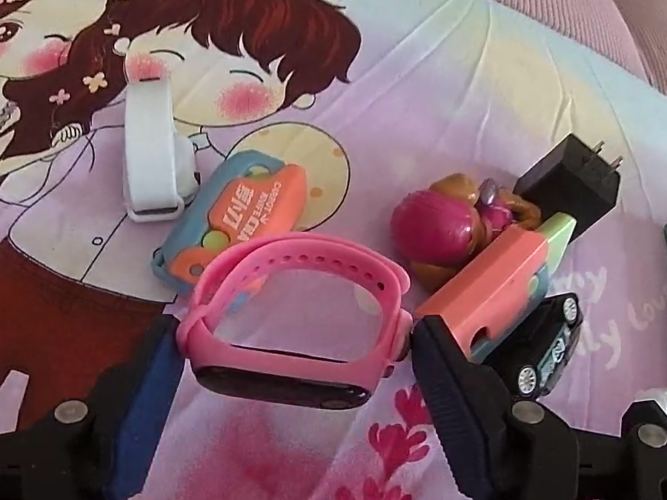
If you cut the photo in half but wanted to keep the pink watch, which half would you keep, left or right? Answer: left
If they were matching objects, which would take up fewer pixels in this wrist-camera shot, the magenta ball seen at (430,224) or the pink watch? Answer: the magenta ball
If an outpainting tool extended the scene outward past the pink watch, away from the magenta ball, which border would grow, left or right? Answer: left
With depth measured from the camera, does `depth(the pink watch) > depth(the magenta ball)` hold? Answer: no
Sorting the pink watch and the magenta ball by pixel row counted from the top, largest first, which ends up first in the list: the pink watch or the magenta ball? Answer: the pink watch
